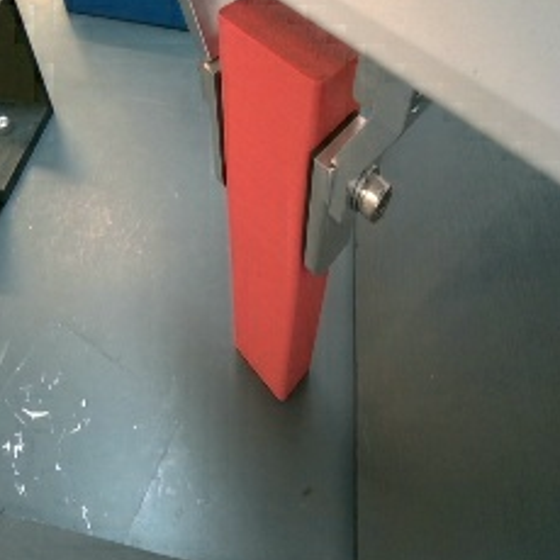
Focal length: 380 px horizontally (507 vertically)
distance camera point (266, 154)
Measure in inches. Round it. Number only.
5
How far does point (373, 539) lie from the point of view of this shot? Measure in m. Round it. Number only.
0.18
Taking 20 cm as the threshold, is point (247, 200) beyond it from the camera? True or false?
False
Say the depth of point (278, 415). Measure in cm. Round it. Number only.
21
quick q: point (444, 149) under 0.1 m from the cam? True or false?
False
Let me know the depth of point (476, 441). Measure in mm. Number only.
162
